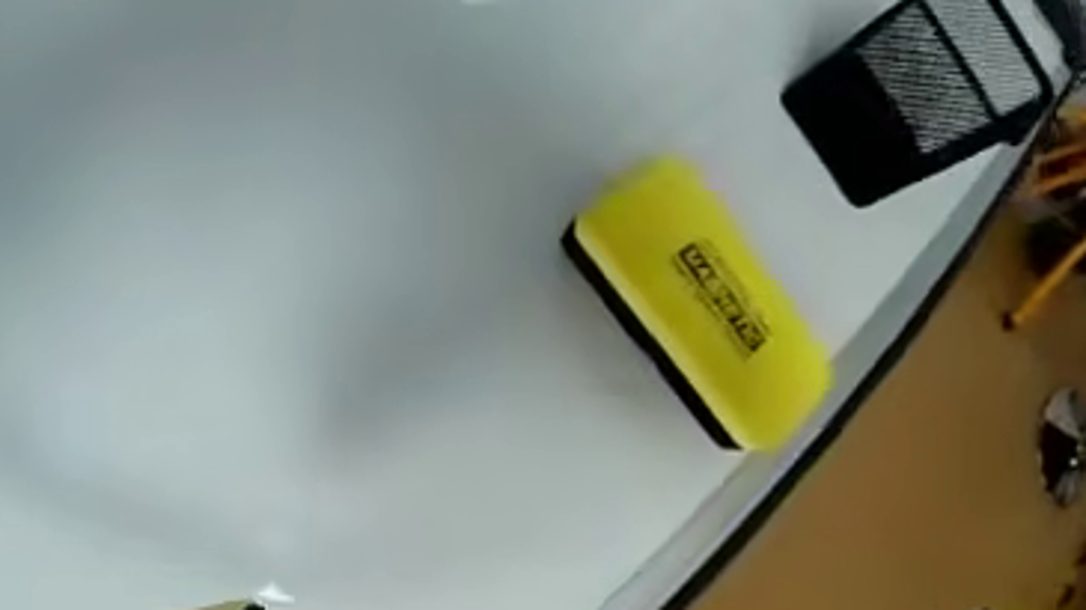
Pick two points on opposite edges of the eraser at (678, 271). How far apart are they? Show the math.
Physical size ≈ 11.2 cm
Edge pixels: (608, 182), (800, 425)
Size in pixels = √((800 - 608)² + (425 - 182)²) = 310 px
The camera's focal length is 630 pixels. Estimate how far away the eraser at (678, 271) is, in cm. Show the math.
Depth = focal length × physical size / size in pixels = 630 × 11.2 / 310 = 22.8 cm
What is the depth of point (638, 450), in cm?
23.1
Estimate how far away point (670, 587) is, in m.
0.228
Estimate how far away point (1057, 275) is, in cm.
138.8
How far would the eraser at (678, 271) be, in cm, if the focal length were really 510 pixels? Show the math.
Depth = focal length × physical size / size in pixels = 510 × 11.2 / 310 = 18.4 cm
